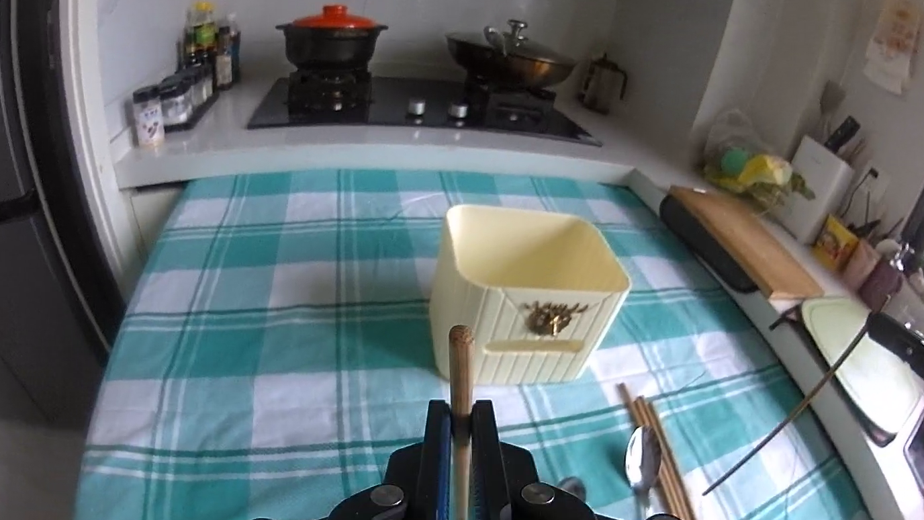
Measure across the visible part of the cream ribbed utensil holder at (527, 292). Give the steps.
Physical size: about 18.0 cm
Opposite edges: (519, 384), (540, 211)
Size in pixels = sqrt((540 - 519)^2 + (384 - 211)^2) = 174 px
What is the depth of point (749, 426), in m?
0.405
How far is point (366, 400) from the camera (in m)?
0.367
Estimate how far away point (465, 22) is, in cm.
101.0
